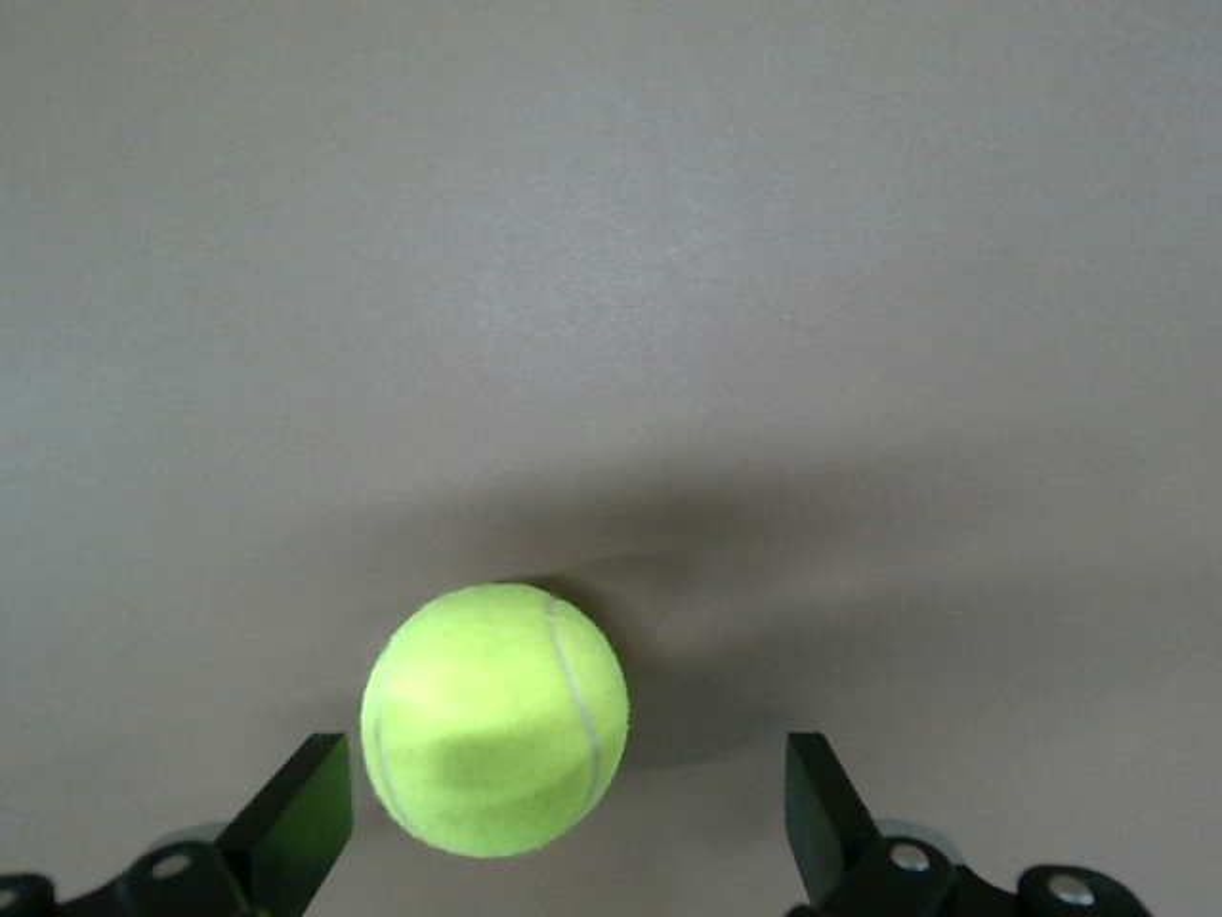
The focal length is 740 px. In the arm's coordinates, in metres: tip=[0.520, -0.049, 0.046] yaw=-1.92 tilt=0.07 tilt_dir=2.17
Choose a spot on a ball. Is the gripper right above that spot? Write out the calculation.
Ball: at (495, 719)
Going straight down, the gripper lands at: (571, 743)
Offset right in the image ≈ -0.016 m
Offset up in the image ≈ 0.007 m
Image right, in the arm's axes = (cos(yaw), sin(yaw)) = (cos(-1.92), sin(-1.92)) = (-0.342, -0.940)
Image up, in the arm's axes = (-sin(yaw), cos(yaw)) = (0.940, -0.342)
Move = offset right * image right + offset up * image up = -0.016 * (-0.342, -0.940) + 0.007 * (0.940, -0.342) = (0.012, 0.013) m
Goal = tip + move = (0.520, -0.049) + (0.012, 0.013) = (0.532, -0.036) m
Distance to move = sqrt(0.012^2 + 0.013^2) = 0.018 m
Lined up (within 0.02 m)? 0.018 < 0.02, so yes
